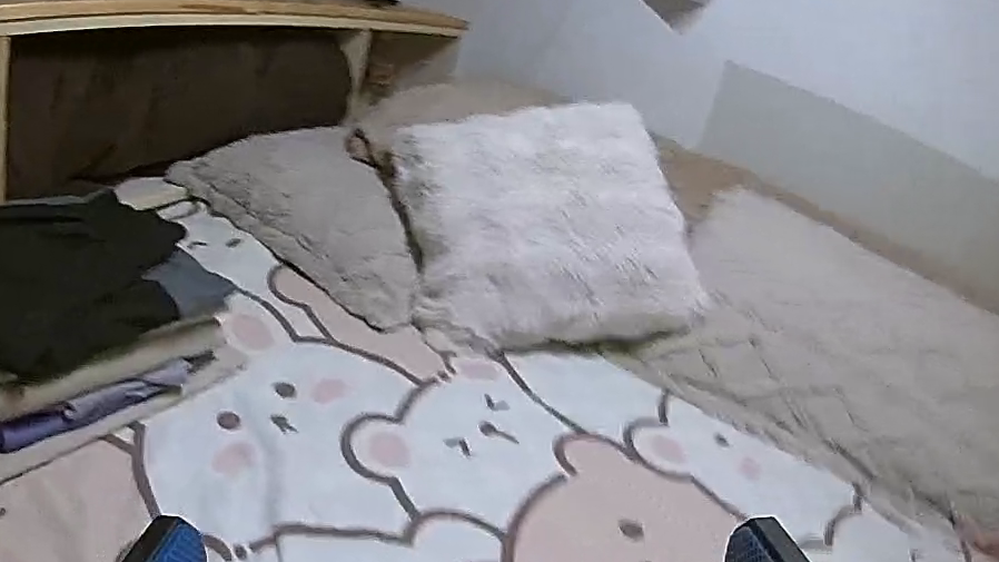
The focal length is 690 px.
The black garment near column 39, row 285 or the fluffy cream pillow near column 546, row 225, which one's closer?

The black garment.

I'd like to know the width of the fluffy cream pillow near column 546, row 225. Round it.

Approximately 0.36 m.

